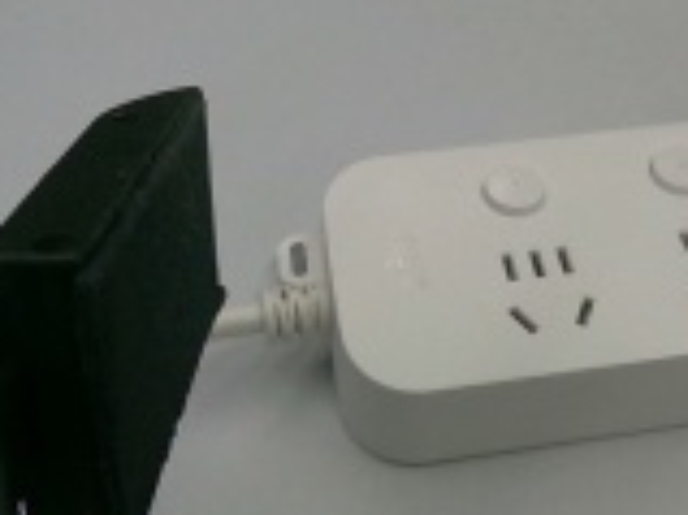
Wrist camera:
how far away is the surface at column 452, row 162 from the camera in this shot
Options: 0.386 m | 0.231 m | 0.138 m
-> 0.231 m
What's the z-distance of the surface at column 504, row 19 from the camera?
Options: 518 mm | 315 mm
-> 315 mm
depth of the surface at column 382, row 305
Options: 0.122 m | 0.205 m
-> 0.205 m
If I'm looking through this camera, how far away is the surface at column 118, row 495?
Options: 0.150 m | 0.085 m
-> 0.085 m
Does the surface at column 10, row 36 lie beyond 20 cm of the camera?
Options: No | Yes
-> Yes
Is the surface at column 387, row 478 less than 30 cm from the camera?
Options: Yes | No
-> Yes
